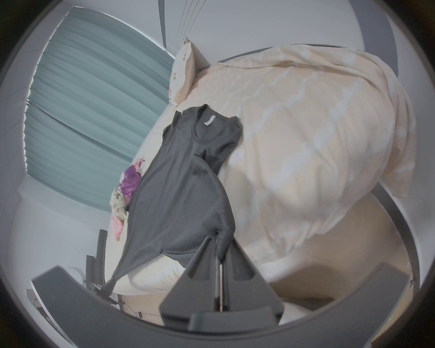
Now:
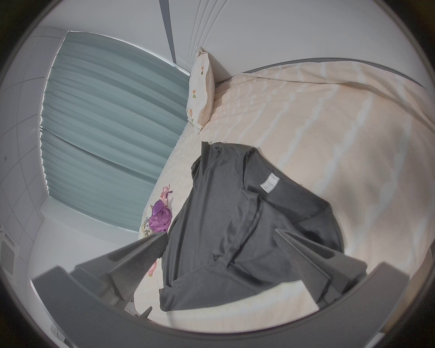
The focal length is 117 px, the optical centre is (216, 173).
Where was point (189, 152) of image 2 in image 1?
[163, 126]
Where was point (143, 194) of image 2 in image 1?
[118, 173]
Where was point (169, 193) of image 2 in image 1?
[142, 162]
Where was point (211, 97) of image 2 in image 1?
[189, 81]
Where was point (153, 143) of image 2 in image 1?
[133, 122]
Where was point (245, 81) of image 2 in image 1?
[218, 69]
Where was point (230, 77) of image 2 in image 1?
[209, 65]
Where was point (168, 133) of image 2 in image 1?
[149, 113]
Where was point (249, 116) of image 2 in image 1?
[210, 93]
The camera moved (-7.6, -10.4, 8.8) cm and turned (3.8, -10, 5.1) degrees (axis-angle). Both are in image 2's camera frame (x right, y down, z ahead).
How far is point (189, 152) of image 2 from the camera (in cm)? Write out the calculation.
Same point in image 1: (163, 126)
Lens distortion: too large to triangulate
Depth ≈ 63.9 cm
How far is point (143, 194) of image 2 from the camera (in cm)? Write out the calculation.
Same point in image 1: (118, 173)
Lens distortion: too large to triangulate
Depth ≈ 175.6 cm
